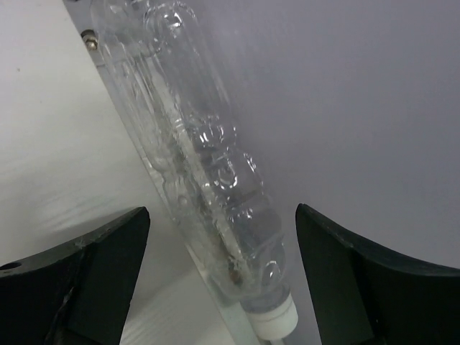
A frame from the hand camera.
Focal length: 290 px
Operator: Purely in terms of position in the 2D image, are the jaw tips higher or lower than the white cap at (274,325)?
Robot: Higher
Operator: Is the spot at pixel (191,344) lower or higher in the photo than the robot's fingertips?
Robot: Lower
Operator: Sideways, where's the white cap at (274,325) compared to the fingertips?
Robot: 1.2 in right
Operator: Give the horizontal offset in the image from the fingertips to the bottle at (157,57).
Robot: 1.6 in left
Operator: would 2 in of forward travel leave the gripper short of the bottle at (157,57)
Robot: Yes
